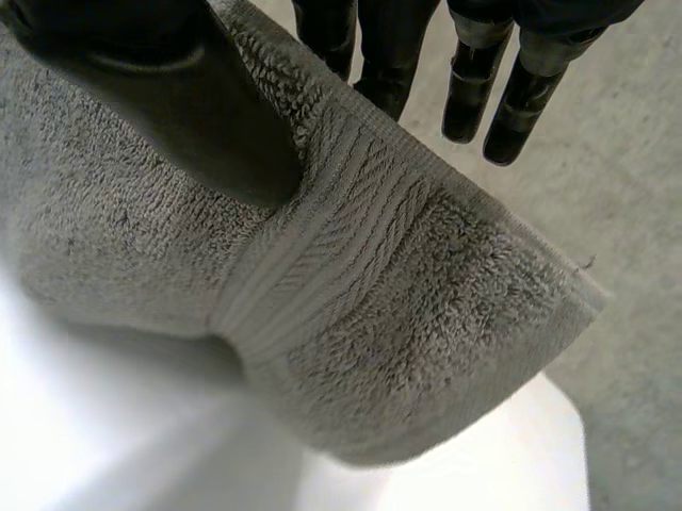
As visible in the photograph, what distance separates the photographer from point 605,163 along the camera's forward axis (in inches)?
23.30

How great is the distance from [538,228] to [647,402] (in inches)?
12.14

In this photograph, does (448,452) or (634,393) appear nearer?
(448,452)

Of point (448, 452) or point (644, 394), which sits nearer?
point (448, 452)

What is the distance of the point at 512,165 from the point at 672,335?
0.335 m

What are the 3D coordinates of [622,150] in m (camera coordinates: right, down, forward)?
(0.398, -0.141, 0.579)

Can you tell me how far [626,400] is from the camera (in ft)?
2.109

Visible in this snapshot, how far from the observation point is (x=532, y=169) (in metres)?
0.639

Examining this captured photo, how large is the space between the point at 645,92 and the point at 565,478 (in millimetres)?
516

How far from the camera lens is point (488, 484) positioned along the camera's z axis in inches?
17.66

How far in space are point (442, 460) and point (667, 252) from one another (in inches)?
17.15

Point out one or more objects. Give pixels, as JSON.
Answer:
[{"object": "towel", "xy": [384, 309]}]

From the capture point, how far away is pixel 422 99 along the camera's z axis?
694 mm

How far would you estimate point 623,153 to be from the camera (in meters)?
0.580

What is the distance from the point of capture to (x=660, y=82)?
1.789 feet

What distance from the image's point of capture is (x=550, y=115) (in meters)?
0.611

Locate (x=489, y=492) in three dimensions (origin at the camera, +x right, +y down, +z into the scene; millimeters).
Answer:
(162, 255, 441)
